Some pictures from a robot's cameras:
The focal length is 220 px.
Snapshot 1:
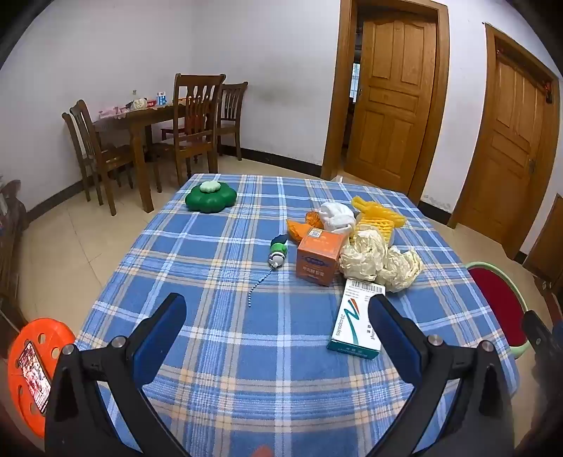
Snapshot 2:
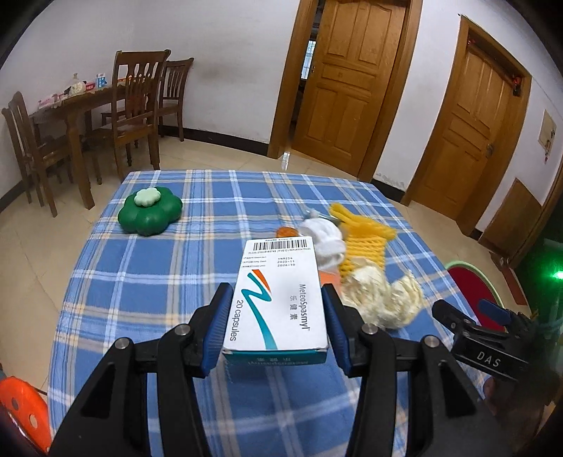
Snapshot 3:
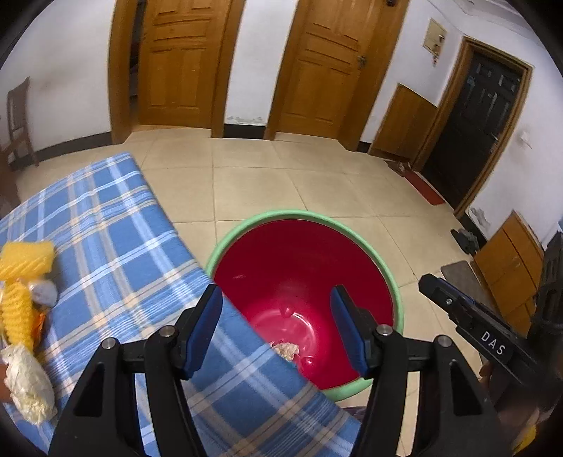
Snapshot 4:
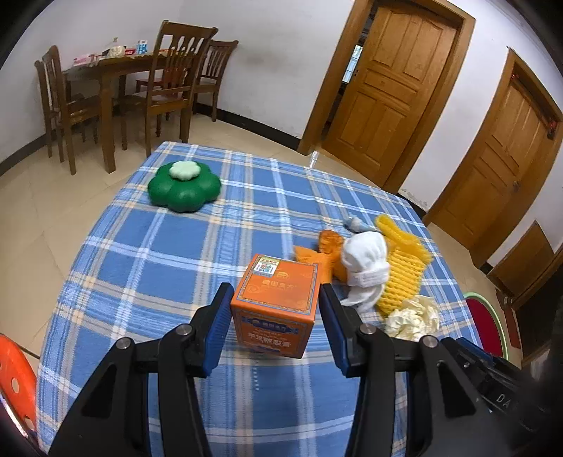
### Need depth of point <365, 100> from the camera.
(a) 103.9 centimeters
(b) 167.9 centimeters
b

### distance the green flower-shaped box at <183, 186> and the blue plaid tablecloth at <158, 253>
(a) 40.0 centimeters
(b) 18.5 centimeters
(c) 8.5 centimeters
c

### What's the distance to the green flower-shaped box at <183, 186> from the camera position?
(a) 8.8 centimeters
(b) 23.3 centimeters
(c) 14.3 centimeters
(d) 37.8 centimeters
b

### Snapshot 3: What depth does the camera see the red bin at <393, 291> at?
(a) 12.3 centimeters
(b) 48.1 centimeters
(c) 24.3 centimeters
c

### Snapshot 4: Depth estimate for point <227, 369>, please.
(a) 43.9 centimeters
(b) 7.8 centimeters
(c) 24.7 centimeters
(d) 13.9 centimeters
d

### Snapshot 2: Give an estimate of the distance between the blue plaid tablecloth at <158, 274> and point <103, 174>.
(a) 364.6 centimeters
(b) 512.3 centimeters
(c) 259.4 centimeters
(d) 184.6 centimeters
d

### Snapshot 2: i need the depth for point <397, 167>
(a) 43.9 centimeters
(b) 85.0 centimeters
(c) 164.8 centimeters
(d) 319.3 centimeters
c

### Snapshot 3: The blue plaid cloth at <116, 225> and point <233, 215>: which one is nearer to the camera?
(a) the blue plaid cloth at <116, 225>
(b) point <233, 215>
a

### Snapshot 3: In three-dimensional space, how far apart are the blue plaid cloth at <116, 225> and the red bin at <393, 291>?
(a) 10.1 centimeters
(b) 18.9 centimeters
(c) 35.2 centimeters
c

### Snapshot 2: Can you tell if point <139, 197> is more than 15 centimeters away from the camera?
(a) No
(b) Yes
b

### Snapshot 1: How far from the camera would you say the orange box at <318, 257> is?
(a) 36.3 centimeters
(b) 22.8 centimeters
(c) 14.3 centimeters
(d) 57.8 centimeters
b

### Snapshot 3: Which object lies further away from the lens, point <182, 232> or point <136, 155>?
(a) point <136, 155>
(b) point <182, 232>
a

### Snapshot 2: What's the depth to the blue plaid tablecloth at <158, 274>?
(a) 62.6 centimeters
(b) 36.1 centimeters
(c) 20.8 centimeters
c

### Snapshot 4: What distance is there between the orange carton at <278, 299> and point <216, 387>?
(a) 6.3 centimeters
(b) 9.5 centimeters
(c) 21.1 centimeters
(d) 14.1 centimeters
b

